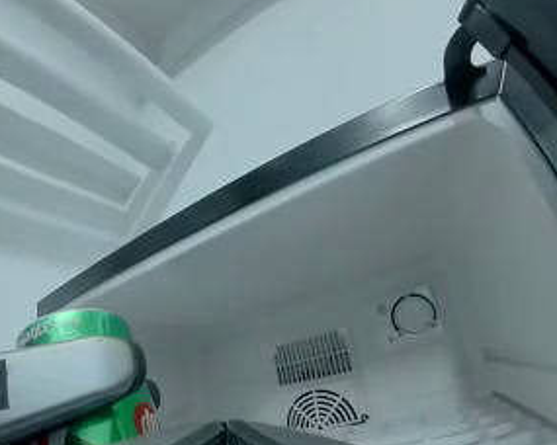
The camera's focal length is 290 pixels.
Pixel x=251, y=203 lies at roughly 16.1 centimeters from the camera.
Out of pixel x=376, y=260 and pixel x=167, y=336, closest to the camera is pixel x=376, y=260.
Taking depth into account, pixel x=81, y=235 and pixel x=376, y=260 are 103.8 centimeters apart.
